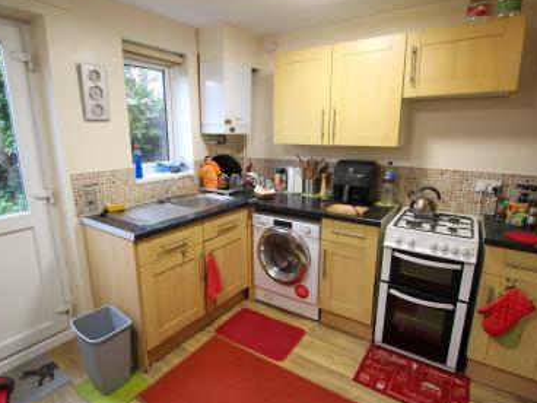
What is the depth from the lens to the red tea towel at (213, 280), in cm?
217.6
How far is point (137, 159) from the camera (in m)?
2.385
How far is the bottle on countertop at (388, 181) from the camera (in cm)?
239.1
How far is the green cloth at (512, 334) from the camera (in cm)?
164.1
